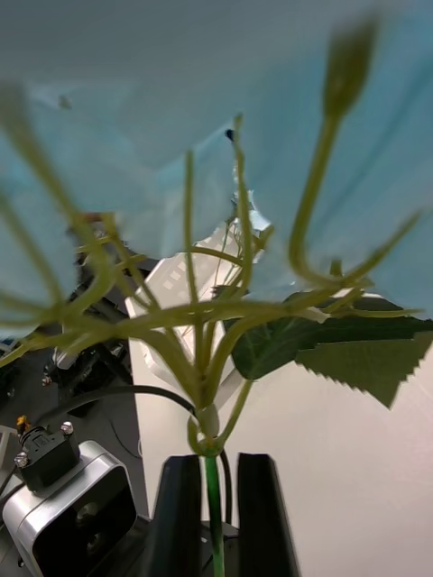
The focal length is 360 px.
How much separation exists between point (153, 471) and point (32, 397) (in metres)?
3.196

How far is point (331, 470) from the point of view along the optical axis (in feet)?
1.267

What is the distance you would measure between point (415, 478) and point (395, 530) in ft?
0.163

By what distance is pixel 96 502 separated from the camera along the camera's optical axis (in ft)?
0.473

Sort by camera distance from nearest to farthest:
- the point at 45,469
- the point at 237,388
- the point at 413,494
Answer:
the point at 45,469, the point at 413,494, the point at 237,388

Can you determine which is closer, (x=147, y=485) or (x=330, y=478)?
(x=330, y=478)

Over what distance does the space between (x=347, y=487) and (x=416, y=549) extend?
7.4cm

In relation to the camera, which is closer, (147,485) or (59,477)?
(59,477)

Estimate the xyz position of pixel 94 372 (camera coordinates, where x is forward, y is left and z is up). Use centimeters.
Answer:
(241.2, 80.1, -56.7)

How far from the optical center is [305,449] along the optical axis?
1.382 feet

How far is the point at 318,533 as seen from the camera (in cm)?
36.3

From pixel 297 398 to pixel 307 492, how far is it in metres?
0.112

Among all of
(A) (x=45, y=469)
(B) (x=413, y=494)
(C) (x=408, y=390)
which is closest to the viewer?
(A) (x=45, y=469)

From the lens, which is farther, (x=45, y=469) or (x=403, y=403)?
(x=403, y=403)

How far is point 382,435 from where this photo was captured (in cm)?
36.9

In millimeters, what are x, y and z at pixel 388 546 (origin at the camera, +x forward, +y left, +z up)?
(317, -160, -233)

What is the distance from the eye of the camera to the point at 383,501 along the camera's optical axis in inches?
13.25

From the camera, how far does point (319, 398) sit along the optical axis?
0.442 metres

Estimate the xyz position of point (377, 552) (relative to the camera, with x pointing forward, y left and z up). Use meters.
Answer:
(0.321, -0.151, -0.240)

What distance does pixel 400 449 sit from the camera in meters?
0.350

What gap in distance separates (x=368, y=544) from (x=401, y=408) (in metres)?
0.131

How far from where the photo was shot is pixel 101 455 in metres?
0.152

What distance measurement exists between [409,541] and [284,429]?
17.2 centimetres
